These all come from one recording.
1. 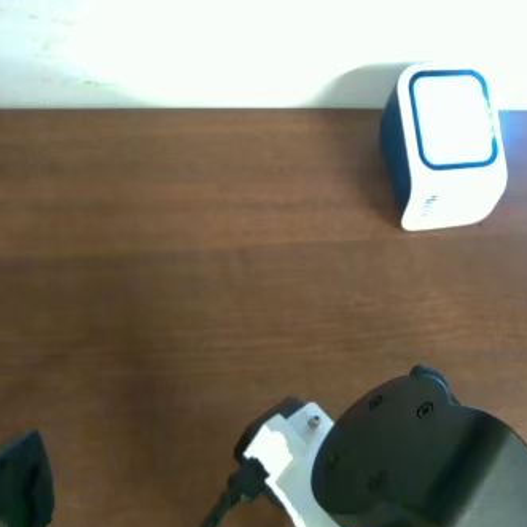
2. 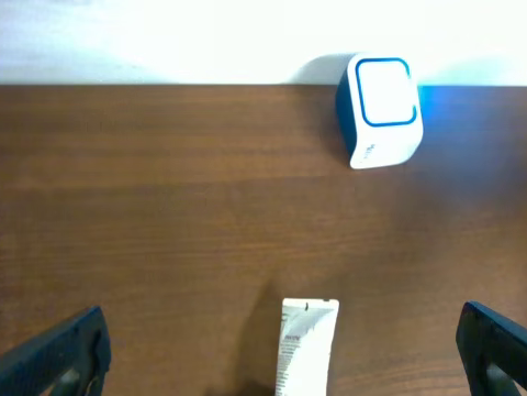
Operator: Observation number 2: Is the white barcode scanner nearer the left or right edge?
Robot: right
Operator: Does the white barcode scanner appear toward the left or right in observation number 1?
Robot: right
